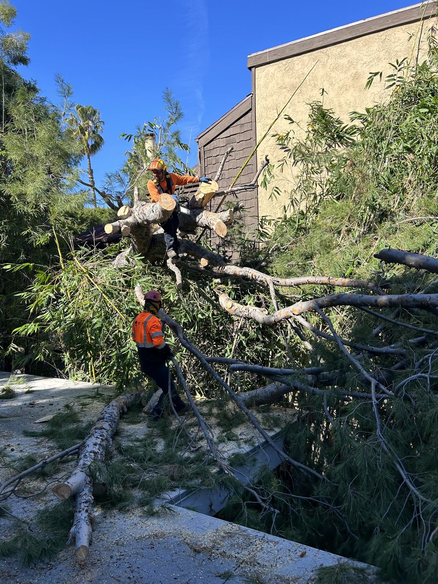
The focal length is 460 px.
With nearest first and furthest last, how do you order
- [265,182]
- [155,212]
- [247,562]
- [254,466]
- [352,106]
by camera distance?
[247,562]
[254,466]
[155,212]
[265,182]
[352,106]

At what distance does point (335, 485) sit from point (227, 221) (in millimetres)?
3444

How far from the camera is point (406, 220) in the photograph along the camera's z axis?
607 centimetres

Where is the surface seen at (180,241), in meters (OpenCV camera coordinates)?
(-0.51, -0.66, 6.07)

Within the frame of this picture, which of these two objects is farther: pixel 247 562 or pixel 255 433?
pixel 255 433

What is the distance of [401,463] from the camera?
2732 mm

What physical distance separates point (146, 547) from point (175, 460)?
1093mm

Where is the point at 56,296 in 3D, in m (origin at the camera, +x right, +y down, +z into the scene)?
(-2.35, 0.07, 6.68)

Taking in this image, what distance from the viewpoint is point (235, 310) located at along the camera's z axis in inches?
229

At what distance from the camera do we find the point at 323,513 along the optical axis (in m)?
3.22

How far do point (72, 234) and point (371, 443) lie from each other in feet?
23.7

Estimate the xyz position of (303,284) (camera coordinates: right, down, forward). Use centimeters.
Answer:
(99, -9, 543)

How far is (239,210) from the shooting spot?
6.65 metres

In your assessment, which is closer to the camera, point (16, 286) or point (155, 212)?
point (155, 212)

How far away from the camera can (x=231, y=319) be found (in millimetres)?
6488

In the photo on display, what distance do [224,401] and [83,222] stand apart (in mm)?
7848

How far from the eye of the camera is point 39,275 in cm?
621

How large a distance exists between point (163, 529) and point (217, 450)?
976mm

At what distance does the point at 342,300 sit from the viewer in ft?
14.5

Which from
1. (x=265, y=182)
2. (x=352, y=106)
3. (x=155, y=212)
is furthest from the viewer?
(x=352, y=106)

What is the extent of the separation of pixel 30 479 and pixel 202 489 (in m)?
1.37

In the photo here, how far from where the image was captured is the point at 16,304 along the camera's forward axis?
8.77m
